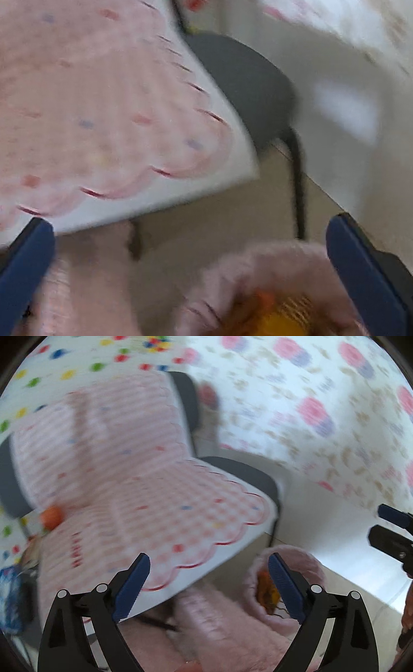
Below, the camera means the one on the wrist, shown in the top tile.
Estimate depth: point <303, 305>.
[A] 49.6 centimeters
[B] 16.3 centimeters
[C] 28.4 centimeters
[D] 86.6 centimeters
A
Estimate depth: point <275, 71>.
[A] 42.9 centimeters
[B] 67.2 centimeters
A
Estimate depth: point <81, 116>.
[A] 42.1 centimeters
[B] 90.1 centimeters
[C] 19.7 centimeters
A
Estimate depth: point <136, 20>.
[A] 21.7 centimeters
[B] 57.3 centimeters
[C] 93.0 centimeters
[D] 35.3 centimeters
B
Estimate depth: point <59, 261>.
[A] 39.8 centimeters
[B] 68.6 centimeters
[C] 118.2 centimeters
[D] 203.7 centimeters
A
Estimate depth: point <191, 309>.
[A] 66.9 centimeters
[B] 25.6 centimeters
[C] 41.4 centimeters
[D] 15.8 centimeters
C
